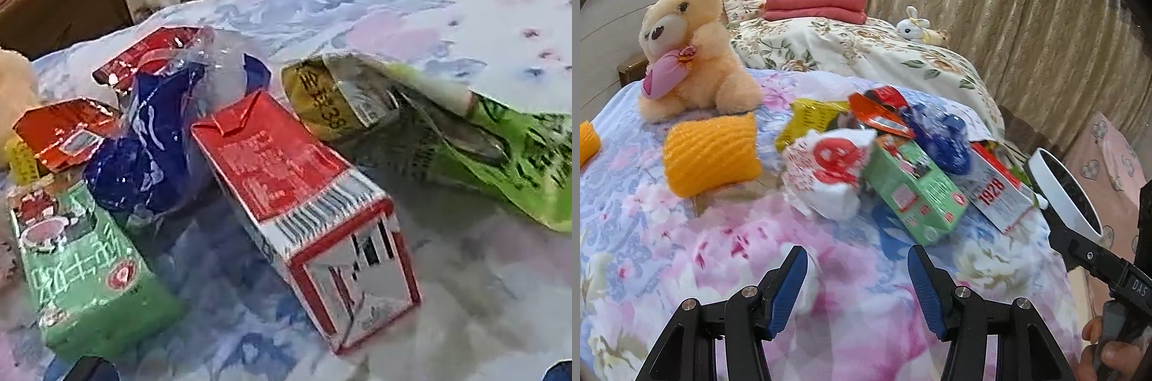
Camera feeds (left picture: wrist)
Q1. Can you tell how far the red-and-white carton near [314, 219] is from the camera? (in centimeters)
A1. 15.0 cm.

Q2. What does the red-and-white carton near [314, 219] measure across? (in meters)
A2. 0.034 m.

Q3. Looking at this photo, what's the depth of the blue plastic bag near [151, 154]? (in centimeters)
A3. 20.3 cm.

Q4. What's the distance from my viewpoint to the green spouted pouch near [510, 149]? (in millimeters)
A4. 165 mm.

